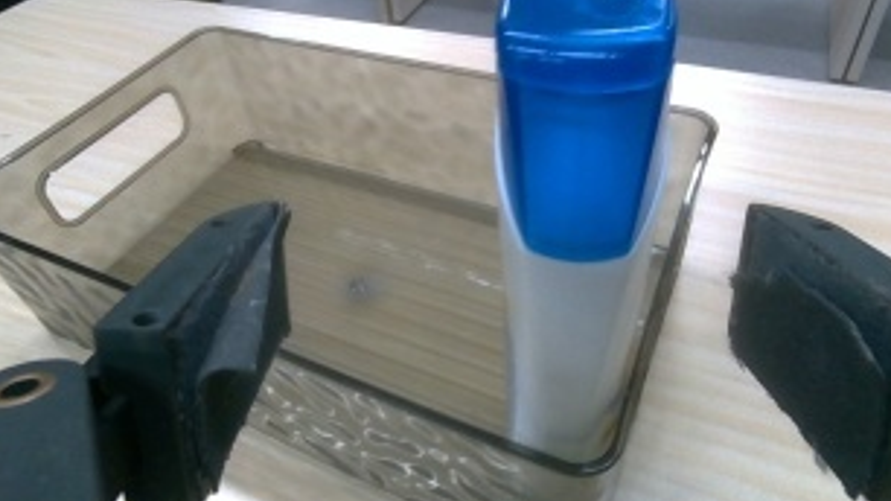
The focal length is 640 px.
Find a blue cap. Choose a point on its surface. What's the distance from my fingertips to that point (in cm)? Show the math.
Where the fingertips would meet: at (500, 232), depth ≈ 11.2 cm
Blue cap: at (586, 27), depth ≈ 10.3 cm
Forward = object depth − fingertip depth = 10.3 − 11.2 = -0.9 cm
Right of the fingertips ≈ 1.3 cm
Down from the fingertips ≈ -3.4 cm
Distance = √(forward² + right² + down²) = √((-0.9)² + 1.3² + (-3.4)²) = 3.7 cm
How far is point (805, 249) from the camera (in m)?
0.084
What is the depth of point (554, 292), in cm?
12.1
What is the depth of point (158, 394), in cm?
6.6
